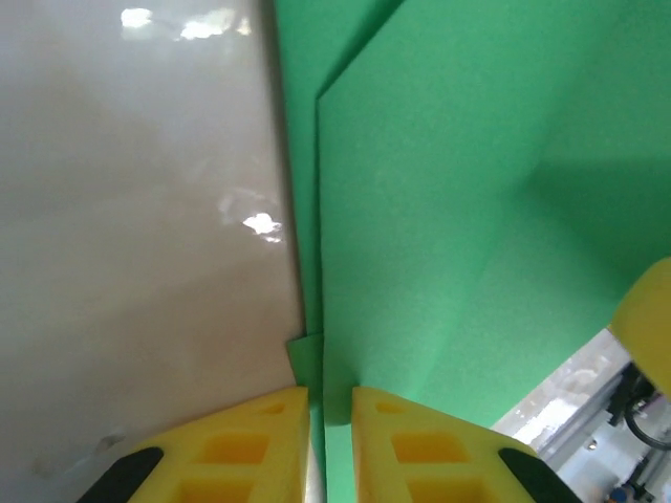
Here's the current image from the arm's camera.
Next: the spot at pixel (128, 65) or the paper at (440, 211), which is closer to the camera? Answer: The spot at pixel (128, 65).
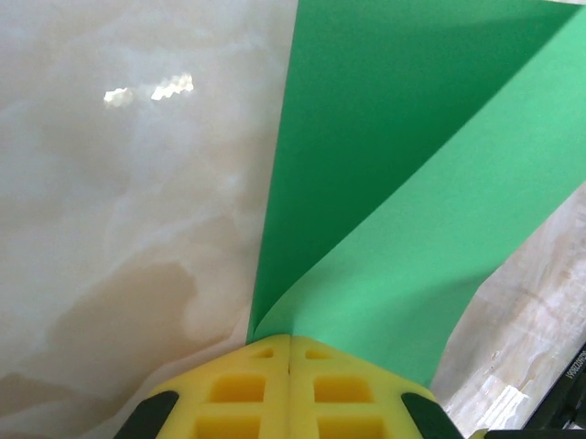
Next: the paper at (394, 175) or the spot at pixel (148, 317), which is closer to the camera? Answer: The spot at pixel (148, 317).
